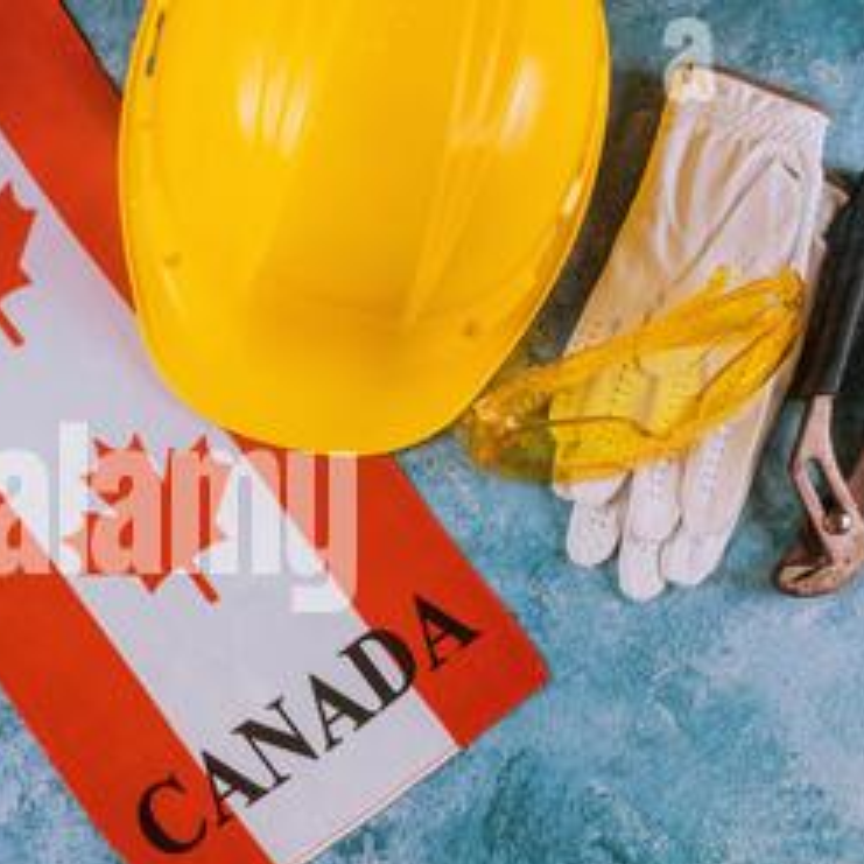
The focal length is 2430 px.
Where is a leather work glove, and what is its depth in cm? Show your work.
Location: (662, 264)
Edge pixels: (641, 599), (746, 82)
Apparent size = √((746 - 641)² + (599 - 82)²) = 528 px
Physical size ≈ 23.8 cm
Distance = focal length × physical size / apparent size = 2430 × 23.8 / 528 = 109.5 cm
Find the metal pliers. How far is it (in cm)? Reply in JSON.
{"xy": [823, 386], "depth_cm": 108.2}
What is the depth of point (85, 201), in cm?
110.7
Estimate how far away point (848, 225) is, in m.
1.092
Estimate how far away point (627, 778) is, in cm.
112.0
